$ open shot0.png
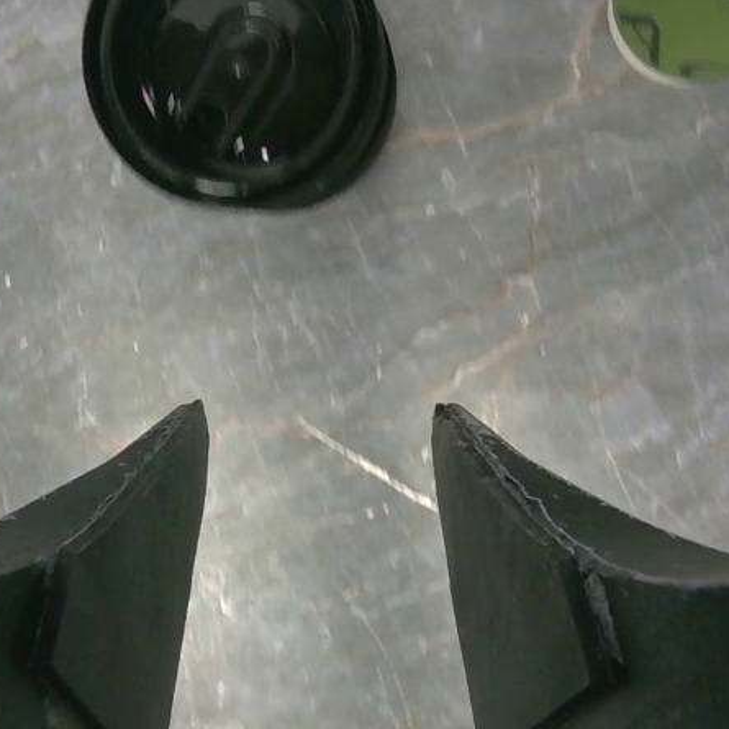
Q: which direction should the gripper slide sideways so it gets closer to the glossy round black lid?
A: left
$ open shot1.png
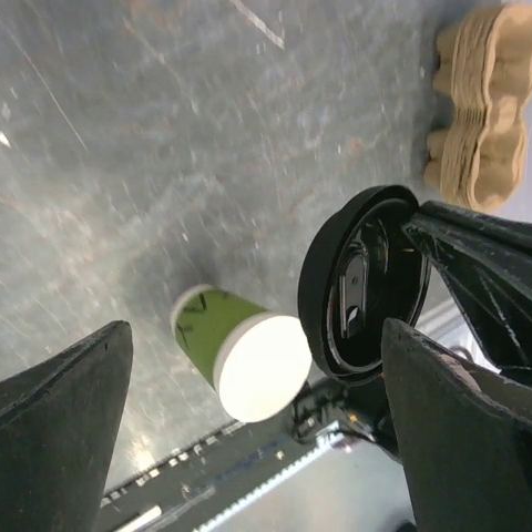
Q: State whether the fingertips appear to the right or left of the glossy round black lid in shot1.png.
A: left
